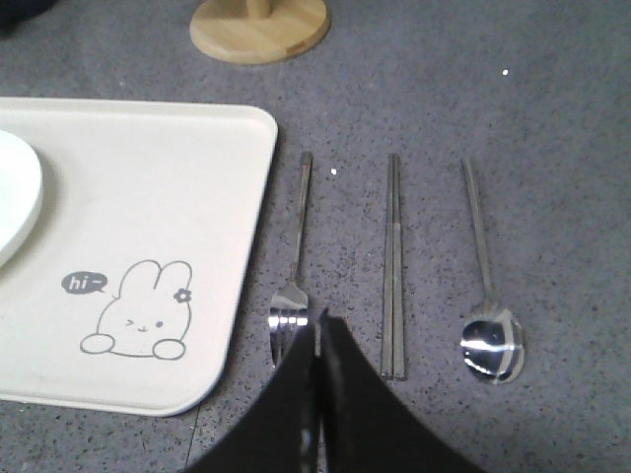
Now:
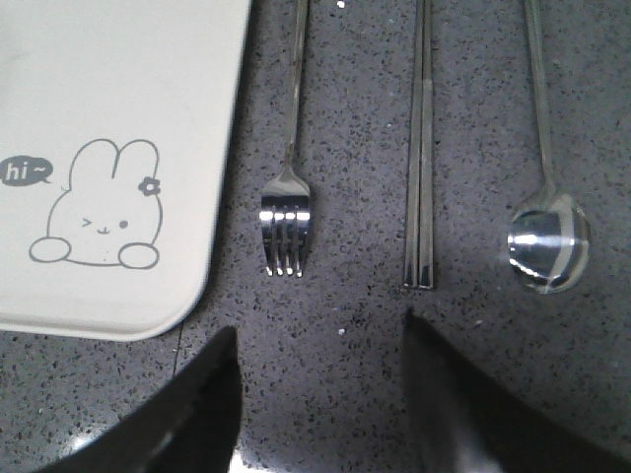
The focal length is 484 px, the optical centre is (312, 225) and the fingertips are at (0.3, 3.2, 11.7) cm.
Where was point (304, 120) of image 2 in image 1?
[305, 249]
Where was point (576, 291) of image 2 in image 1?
[518, 383]
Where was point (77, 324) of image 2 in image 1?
[113, 403]
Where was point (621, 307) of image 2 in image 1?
[554, 397]
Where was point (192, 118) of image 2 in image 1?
[220, 246]
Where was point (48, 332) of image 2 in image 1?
[88, 407]
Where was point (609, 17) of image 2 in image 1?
[528, 184]
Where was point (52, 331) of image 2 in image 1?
[92, 406]
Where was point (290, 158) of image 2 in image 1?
[293, 276]
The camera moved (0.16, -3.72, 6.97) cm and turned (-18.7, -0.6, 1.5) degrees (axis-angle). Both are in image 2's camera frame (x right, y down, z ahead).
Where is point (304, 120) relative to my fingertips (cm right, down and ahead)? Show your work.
Same point in image 1: (305, 249)
Lens distortion: small
With the camera's turn undone = (305, 249) rotated by (18.7, 0.6, -1.5) degrees = (308, 88)
Parallax in y = 88 - 120 = -32 px
Pixels from centre = 88 - 225 = -137 px
Depth = (focal length * move down - pixels from centre * move ahead) / parallax = (484 * (-3.72) - (-137) * 6.97) / (-32) = (-1800.48 - (-954.89)) / (-32) = -845.59 / (-32) = 26.4 cm
Right of the camera = (x - centre x) * depth / focal length = (304 - 312) * 26.4 / 484 = -0.4 cm
Down from the camera = (y - centre y) * depth / focal length = (120 - 225) * 26.4 / 484 = -5.7 cm
Offset = (right, down, depth) - fingertips = (-0.4, -5.7, 26.4) - (0.3, 3.2, 11.7) = (-0.7, -8.9, 14.7) cm
If I closed now, would that point be between the fingertips? no
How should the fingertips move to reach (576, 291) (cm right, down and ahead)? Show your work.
Same point in image 1: (518, 383)
Lens distortion: small
With the camera's turn undone = (518, 383) rotated by (18.7, 0.6, -1.5) degrees = (516, 215)
Parallax in y = 215 - 291 = -76 px
Pixels from centre = 215 - 225 = -10 px
Depth = (focal length * move down - pixels from centre * move ahead) / parallax = (484 * (-3.72) - (-10) * 6.97) / (-76) = (-1800.48 - (-69.7)) / (-76) = -1730.78 / (-76) = 22.8 cm
Right of the camera = (x - centre x) * depth / focal length = (576 - 312) * 22.8 / 484 = 12.4 cm
Down from the camera = (y - centre y) * depth / focal length = (291 - 225) * 22.8 / 484 = 3.1 cm
Offset = (right, down, depth) - fingertips = (12.4, 3.1, 22.8) - (0.3, 3.2, 11.7) = (12.1, -0.1, 11.1) cm
If I closed now, would that point be between the fingertips? no
